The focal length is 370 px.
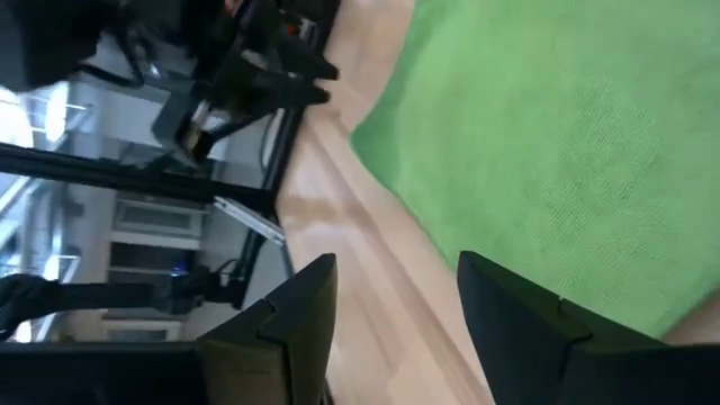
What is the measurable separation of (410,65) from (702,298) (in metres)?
0.290

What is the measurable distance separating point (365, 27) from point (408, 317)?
1.191 feet

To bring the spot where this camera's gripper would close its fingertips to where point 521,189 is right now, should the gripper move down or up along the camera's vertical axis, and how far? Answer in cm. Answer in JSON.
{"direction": "up", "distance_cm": 2.8}

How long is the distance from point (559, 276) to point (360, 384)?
230 millimetres

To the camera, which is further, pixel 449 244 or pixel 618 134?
pixel 449 244

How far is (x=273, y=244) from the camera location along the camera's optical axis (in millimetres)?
679

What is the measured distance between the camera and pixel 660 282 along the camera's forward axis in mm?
154

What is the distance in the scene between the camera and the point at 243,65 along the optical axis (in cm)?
26.7

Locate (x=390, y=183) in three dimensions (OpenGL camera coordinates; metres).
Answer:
(0.029, 0.021, -0.355)

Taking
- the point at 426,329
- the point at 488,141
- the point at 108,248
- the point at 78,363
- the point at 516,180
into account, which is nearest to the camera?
the point at 78,363

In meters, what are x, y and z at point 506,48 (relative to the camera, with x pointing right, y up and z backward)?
(0.101, 0.108, -0.251)

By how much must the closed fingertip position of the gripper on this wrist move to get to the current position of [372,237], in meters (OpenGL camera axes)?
(0.001, -0.014, -0.259)

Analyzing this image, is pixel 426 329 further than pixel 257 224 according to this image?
No

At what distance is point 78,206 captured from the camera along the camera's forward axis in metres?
4.604

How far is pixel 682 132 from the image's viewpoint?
156 mm

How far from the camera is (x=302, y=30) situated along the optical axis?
2.023ft

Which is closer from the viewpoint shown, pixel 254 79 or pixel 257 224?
pixel 254 79

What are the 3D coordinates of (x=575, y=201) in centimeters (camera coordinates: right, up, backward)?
(11.3, 0.2, -19.2)

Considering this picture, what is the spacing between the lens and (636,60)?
0.577ft

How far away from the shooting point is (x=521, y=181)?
0.224 m

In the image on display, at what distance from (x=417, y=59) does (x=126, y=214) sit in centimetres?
556.4

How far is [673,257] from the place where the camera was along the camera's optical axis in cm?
15.2

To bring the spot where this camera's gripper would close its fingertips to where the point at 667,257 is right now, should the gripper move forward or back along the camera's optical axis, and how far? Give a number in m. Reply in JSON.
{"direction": "forward", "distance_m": 0.044}

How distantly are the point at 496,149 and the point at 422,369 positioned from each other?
17.1 cm

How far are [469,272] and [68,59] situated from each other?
0.283m

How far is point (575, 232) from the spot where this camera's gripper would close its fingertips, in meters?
0.129

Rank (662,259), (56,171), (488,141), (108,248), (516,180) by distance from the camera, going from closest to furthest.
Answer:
(662,259) → (516,180) → (488,141) → (56,171) → (108,248)
